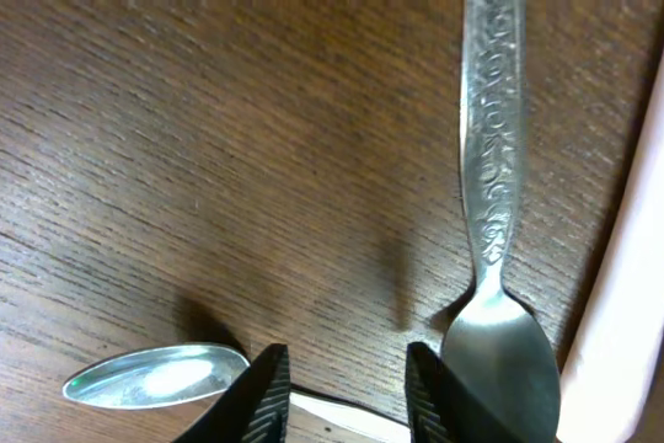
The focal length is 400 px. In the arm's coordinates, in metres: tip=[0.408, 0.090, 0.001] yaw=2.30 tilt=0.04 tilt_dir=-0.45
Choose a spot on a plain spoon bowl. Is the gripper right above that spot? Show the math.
Plain spoon bowl: pixel (159, 372)
Where the gripper would land: (349, 337)
Gap right in the image: about -0.044 m
Gap up in the image: about -0.001 m
Image right, in the arm's axes = (cos(yaw), sin(yaw)) = (cos(2.30), sin(2.30)) = (-0.666, 0.746)
Image up, in the arm's axes = (-sin(yaw), cos(yaw)) = (-0.746, -0.666)
Move = gap right * image right + gap up * image up = -0.044 * (-0.666, 0.746) + (-0.001) * (-0.746, -0.666) = (0.030, -0.032) m
New position = tip + move = (0.408, 0.090) + (0.030, -0.032) = (0.438, 0.058) m
Distance to move = sqrt(0.030^2 + (-0.032)^2) = 0.044 m
Lined up (within 0.02 m)? 0.044 >= 0.02, so no
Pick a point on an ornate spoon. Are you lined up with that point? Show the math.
Ornate spoon: pixel (493, 185)
Where the gripper would land: (349, 337)
Gap right in the image: about 0.029 m
Gap up in the image: about 0.043 m
Image right, in the arm's axes = (cos(yaw), sin(yaw)) = (cos(2.30), sin(2.30)) = (-0.666, 0.746)
Image up, in the arm's axes = (-sin(yaw), cos(yaw)) = (-0.746, -0.666)
Move = gap right * image right + gap up * image up = 0.029 * (-0.666, 0.746) + 0.043 * (-0.746, -0.666) = (-0.051, -0.007) m
New position = tip + move = (0.408, 0.090) + (-0.051, -0.007) = (0.357, 0.083) m
Distance to move = sqrt((-0.051)^2 + (-0.007)^2) = 0.051 m
Lined up (within 0.02 m)? 0.051 >= 0.02, so no
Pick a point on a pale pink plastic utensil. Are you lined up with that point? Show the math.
Pale pink plastic utensil: pixel (651, 222)
Where the gripper would land: (349, 337)
Gap right in the image: about 0.064 m
Gap up in the image: about 0.037 m
Image right, in the arm's axes = (cos(yaw), sin(yaw)) = (cos(2.30), sin(2.30)) = (-0.666, 0.746)
Image up, in the arm's axes = (-sin(yaw), cos(yaw)) = (-0.746, -0.666)
Move = gap right * image right + gap up * image up = 0.064 * (-0.666, 0.746) + 0.037 * (-0.746, -0.666) = (-0.070, 0.023) m
New position = tip + move = (0.408, 0.090) + (-0.070, 0.023) = (0.338, 0.113) m
Distance to move = sqrt((-0.070)^2 + 0.023^2) = 0.074 m
Lined up (within 0.02 m)? 0.074 >= 0.02, so no
